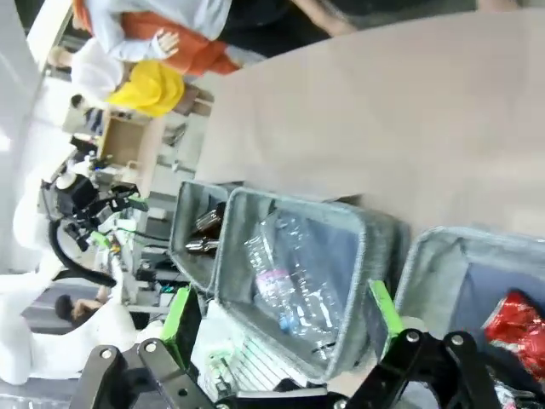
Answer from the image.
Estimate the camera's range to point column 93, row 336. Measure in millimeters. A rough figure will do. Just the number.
636
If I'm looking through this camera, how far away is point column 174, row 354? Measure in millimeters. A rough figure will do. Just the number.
109
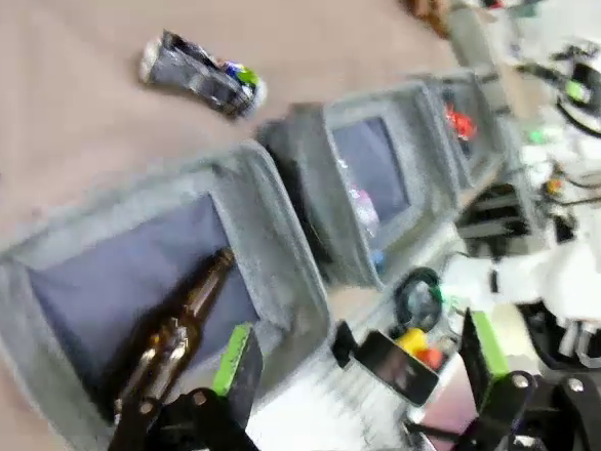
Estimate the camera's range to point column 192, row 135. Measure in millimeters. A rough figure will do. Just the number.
391
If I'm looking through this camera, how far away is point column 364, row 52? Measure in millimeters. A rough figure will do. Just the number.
617
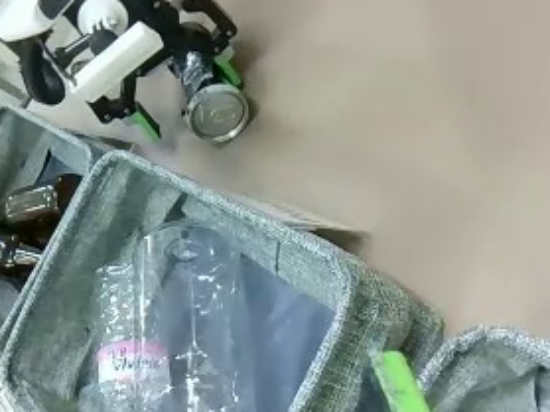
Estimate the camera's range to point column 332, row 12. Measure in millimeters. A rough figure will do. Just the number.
626
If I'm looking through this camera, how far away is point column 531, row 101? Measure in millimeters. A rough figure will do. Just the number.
456
